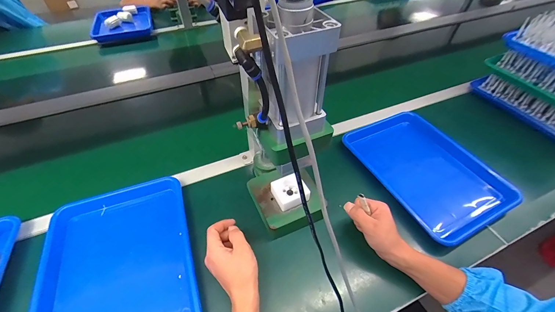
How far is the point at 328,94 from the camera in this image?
1391mm

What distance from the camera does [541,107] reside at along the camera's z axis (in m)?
0.73

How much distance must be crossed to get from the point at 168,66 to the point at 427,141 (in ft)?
5.16

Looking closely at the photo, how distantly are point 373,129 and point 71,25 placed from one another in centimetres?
167.8

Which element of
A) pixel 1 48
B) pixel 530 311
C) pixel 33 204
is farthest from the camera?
pixel 1 48

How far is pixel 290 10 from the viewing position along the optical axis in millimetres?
255

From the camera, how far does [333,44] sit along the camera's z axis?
0.899ft

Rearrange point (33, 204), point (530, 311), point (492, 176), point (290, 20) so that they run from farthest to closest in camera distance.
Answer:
point (33, 204), point (492, 176), point (530, 311), point (290, 20)

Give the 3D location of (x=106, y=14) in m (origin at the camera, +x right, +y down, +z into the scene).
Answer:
(-0.878, -0.725, 1.324)

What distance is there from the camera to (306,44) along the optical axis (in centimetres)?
26.7

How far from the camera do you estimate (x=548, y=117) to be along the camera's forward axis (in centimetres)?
73.1

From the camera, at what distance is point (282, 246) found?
59.0cm

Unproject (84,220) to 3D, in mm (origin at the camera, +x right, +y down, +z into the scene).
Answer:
(-398, 132, 530)

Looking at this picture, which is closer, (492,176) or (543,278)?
(492,176)

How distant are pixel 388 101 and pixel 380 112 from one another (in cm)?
64.2

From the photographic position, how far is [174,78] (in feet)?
3.11

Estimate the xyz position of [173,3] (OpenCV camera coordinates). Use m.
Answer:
(-0.532, -0.783, 1.322)

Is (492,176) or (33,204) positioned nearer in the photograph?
(492,176)

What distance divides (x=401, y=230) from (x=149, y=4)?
1.59 m

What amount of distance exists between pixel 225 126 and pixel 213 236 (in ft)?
1.28

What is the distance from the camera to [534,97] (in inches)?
29.13

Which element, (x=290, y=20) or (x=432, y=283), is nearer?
(x=290, y=20)

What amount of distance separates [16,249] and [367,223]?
662mm
